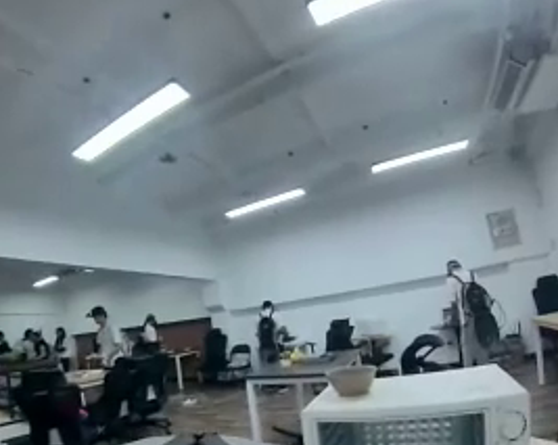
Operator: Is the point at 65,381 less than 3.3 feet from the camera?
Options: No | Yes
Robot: No
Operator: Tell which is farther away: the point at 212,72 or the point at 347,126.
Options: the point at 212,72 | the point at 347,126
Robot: the point at 347,126
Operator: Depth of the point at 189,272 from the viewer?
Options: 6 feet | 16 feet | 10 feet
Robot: 16 feet
